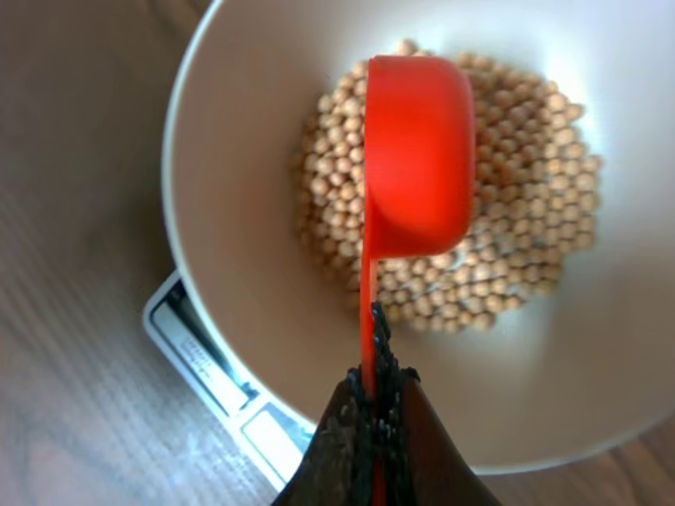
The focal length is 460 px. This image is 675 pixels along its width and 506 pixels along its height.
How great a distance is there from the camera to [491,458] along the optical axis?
0.392ft

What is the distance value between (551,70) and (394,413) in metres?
0.151

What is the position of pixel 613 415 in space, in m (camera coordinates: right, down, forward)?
(0.073, 0.043, 0.116)

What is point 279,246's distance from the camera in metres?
0.178

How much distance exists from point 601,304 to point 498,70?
0.096m

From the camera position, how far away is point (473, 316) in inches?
6.98

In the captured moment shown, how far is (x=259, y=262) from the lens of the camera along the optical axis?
0.165 metres

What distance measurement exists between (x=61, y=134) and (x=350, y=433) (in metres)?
0.268

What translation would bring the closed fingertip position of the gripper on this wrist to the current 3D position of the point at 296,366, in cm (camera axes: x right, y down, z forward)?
(-1.8, 0.2, 5.1)

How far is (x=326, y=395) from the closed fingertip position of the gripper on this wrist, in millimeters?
46

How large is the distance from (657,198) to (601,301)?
0.039 metres

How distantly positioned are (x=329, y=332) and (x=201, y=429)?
12.2cm

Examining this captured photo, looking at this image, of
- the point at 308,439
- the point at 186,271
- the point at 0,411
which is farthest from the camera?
the point at 0,411

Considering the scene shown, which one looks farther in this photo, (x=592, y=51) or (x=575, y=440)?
(x=592, y=51)

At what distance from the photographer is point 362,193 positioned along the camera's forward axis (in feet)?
0.594

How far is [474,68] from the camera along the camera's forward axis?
17.6 cm

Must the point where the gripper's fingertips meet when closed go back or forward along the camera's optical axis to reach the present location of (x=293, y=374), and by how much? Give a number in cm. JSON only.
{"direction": "forward", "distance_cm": 4.6}

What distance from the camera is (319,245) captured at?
0.188m

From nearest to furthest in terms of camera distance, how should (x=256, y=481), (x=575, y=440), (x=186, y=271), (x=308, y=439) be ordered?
(x=575, y=440)
(x=186, y=271)
(x=308, y=439)
(x=256, y=481)

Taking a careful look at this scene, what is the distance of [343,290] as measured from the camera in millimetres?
185

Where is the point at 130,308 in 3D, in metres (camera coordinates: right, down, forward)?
(-0.114, 0.031, 0.258)

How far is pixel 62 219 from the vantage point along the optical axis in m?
0.267

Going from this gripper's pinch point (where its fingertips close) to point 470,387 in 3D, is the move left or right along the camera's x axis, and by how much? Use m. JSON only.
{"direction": "right", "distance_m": 0.040}

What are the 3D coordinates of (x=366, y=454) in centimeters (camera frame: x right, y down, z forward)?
(0.4, 3.1, 6.9)

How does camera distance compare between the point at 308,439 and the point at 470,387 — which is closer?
the point at 470,387

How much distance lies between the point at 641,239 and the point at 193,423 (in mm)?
228

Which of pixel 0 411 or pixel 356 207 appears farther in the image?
pixel 0 411
